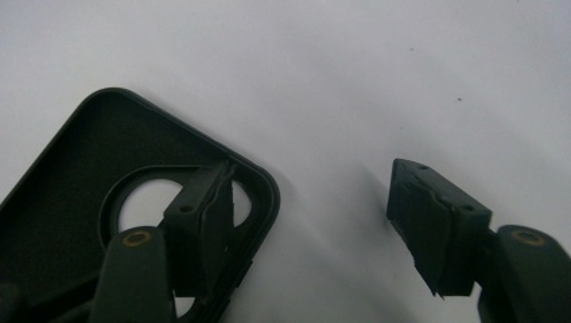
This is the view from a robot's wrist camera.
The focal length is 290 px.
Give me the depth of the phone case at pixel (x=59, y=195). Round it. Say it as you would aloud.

eleven centimetres

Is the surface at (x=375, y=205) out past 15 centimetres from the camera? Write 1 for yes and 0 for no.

0

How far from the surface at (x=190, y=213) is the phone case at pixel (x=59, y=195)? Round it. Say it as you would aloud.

eight centimetres

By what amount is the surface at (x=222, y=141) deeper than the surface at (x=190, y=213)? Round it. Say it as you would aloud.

five centimetres

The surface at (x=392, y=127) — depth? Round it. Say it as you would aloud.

twelve centimetres

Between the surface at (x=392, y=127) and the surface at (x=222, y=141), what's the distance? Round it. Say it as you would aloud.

seven centimetres

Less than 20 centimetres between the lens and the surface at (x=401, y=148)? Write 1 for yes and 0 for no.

1

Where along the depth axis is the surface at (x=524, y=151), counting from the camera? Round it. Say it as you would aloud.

twelve centimetres

